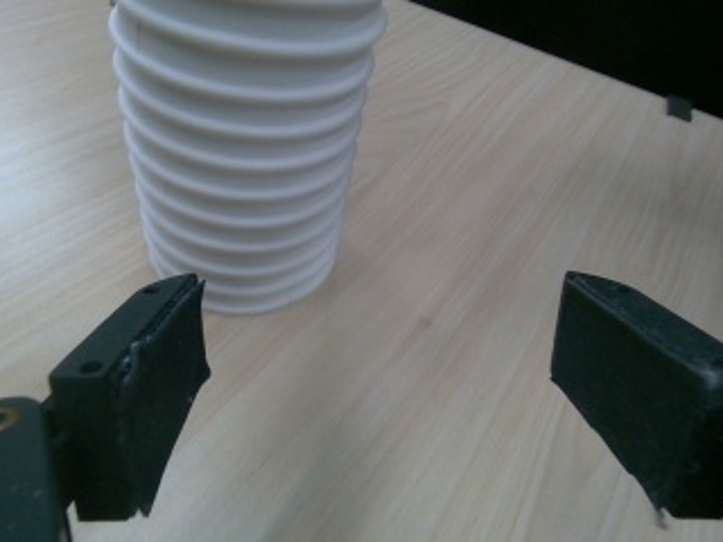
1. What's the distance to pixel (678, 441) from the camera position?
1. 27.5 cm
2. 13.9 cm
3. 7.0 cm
3
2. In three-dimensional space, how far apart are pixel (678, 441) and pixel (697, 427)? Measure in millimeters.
4 mm
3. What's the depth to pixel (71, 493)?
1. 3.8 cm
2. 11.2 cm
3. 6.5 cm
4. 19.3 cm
3
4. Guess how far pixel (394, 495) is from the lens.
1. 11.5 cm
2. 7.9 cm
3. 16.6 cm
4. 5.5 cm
3
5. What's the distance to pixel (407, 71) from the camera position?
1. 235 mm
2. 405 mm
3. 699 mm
2
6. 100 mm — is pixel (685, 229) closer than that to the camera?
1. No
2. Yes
1
